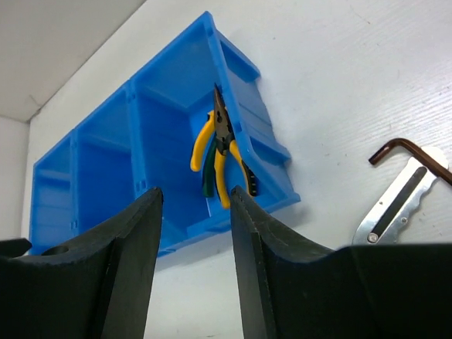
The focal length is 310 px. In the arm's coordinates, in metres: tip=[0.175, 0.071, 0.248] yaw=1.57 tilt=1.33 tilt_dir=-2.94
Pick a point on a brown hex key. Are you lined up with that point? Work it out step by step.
Brown hex key: at (419, 154)
Spot straight below the gripper: (347, 236)
Error right in the picture ≈ 0.081 m
Error up in the picture ≈ 0.066 m
Picture right, in the arm's axes = (cos(yaw), sin(yaw)) = (cos(1.57), sin(1.57)) = (0.001, 1.000)
Picture up, in the arm's axes = (-sin(yaw), cos(yaw)) = (-1.000, 0.001)
Move = error right × picture right + error up × picture up = 0.081 × (0.001, 1.000) + 0.066 × (-1.000, 0.001) = (-0.066, 0.081) m
Target = tip + move = (0.175, 0.071) + (-0.066, 0.081) = (0.109, 0.152) m
Length of the move = √((-0.066)² + 0.081²) = 0.104 m
Lined up (within 0.02 m)? 0.104 ≥ 0.02, so no
